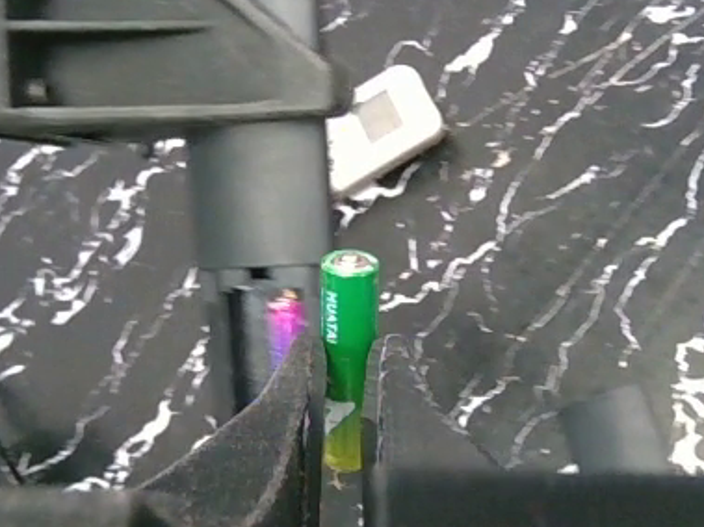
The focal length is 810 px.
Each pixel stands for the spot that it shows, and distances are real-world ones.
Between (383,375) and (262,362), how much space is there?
0.097 metres

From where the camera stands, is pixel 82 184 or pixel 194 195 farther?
pixel 82 184

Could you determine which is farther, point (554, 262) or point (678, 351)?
point (554, 262)

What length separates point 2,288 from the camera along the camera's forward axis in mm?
531

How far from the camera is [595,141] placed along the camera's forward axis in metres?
0.392

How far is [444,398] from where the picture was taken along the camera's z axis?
1.244 ft

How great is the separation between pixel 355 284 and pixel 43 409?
0.398 meters

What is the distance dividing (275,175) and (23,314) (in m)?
0.366

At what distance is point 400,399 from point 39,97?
0.459 feet

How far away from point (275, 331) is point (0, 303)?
1.242ft

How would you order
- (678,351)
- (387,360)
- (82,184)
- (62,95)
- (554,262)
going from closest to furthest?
(387,360) < (62,95) < (678,351) < (554,262) < (82,184)

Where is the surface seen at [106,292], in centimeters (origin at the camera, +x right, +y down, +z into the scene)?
(-14.6, 1.7, 49.2)

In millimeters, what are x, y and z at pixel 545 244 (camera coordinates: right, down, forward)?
(94, -9, 385)

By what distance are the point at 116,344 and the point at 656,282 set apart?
0.987 feet

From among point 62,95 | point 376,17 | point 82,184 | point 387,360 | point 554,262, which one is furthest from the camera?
point 82,184

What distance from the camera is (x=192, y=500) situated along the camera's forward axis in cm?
7.6

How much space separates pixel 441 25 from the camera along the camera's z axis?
456mm

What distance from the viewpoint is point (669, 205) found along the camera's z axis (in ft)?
1.198

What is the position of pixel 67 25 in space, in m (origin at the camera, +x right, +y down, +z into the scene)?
(-0.068, -0.058, 0.197)

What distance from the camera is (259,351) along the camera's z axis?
0.690 feet

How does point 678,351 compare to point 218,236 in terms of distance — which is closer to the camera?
point 218,236

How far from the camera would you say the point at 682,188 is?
365 millimetres

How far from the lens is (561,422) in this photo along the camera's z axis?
0.352 m
